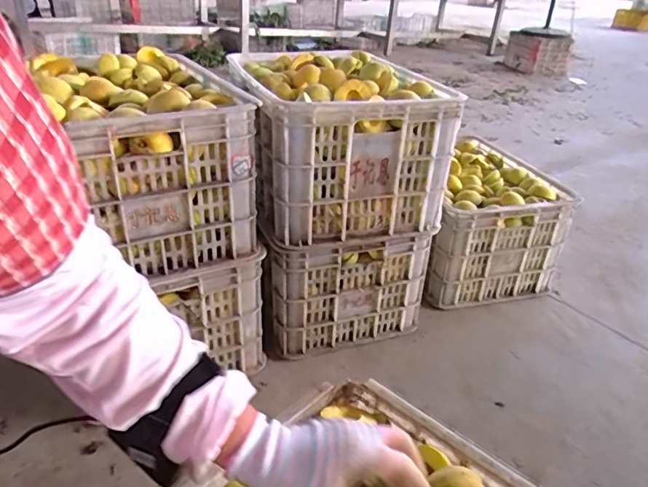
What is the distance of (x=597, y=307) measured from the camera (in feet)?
4.02

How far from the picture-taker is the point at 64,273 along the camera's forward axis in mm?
321

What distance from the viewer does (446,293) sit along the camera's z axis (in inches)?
47.12

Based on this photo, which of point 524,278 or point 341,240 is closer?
point 341,240

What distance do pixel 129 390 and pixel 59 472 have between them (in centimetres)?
59.4

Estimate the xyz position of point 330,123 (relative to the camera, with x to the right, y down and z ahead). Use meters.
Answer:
(0.011, -0.199, 0.812)

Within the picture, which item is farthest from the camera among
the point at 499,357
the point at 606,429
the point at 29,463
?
the point at 499,357

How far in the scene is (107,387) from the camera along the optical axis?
353mm

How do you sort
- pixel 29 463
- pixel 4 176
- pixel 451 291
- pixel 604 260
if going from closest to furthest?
pixel 4 176, pixel 29 463, pixel 451 291, pixel 604 260

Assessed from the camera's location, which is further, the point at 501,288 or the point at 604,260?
the point at 604,260

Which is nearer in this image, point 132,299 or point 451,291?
point 132,299

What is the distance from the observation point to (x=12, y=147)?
20.6 cm

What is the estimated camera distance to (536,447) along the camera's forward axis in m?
0.88

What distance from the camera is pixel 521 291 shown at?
4.104 ft

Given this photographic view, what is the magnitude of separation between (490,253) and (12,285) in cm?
105.7

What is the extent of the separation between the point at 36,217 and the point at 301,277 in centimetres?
71.3

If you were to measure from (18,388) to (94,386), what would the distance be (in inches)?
27.59

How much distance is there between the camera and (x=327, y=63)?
111.9cm

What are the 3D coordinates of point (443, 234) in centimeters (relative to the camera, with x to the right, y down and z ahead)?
(27.2, -2.1, 111.4)

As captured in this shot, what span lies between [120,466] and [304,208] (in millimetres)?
527

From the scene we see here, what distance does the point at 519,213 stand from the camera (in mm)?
1120

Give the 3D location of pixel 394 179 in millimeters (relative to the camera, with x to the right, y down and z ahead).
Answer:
(129, -117, 902)

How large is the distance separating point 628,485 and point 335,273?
23.99 inches
